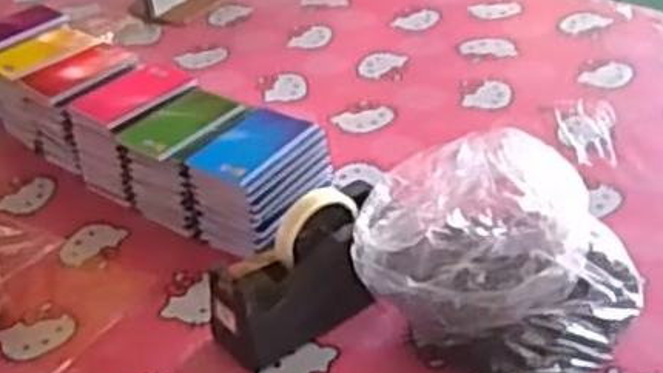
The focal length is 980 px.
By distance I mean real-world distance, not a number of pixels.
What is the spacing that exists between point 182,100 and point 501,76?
0.504 metres

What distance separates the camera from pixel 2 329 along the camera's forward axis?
103.6cm

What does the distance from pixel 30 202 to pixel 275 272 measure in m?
0.429

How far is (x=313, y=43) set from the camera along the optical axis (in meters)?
1.601

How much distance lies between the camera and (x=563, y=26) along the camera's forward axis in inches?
62.49

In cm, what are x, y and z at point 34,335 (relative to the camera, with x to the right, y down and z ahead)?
(-31.5, 15.8, 102.5)

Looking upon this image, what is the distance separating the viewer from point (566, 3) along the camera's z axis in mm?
1670

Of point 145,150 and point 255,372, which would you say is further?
point 145,150

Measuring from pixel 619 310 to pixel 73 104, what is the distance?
27.77 inches

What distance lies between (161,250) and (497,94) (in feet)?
1.759

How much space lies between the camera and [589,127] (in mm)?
1296

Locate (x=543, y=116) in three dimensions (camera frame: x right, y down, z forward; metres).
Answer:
(0.283, -0.094, 1.326)

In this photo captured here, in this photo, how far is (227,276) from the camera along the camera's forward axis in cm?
91.3

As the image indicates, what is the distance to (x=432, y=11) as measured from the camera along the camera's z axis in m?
1.677

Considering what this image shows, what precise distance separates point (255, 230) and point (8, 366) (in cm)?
29.5

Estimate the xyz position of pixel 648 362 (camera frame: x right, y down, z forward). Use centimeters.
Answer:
(29.1, 16.2, 91.2)

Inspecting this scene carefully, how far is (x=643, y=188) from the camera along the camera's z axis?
1165 millimetres

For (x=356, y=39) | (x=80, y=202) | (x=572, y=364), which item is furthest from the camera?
(x=356, y=39)

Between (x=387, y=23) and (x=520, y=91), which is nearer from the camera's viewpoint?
(x=520, y=91)

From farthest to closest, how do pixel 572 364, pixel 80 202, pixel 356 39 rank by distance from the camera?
pixel 356 39, pixel 80 202, pixel 572 364

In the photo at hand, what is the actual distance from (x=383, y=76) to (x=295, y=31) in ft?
0.774

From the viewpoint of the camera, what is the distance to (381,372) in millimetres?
932

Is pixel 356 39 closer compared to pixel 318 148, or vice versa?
pixel 318 148
